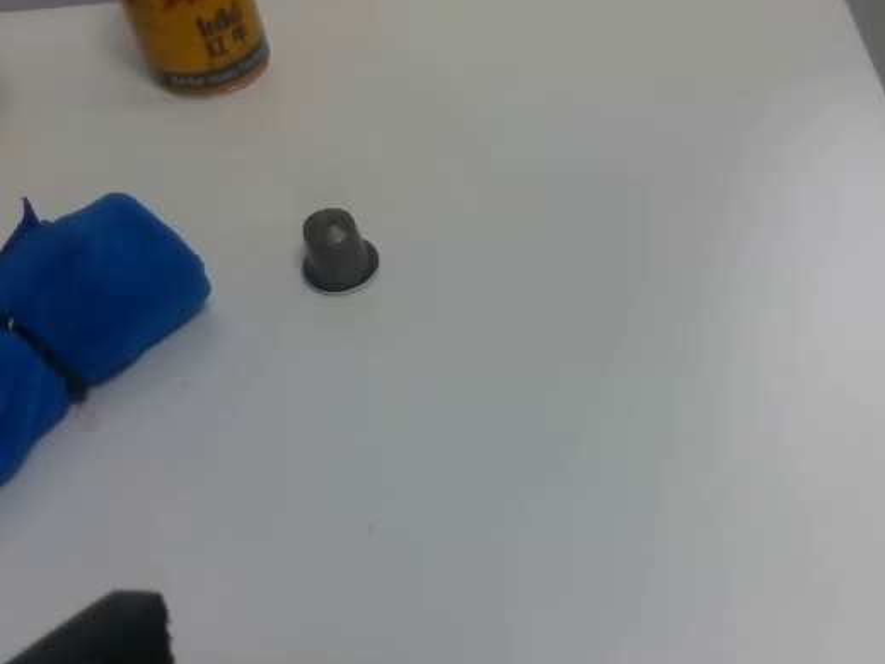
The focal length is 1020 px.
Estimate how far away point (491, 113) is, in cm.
53.8
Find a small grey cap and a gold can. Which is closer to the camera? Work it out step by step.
Small grey cap: at (336, 253), depth ≈ 45.9 cm
Gold can: at (196, 40), depth ≈ 52.6 cm
Compare the depths: 45.9 < 52.6
Answer: small grey cap
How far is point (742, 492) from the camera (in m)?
0.393
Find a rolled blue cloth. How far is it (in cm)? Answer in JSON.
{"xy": [77, 321], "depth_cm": 41.7}
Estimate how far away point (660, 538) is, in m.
0.383
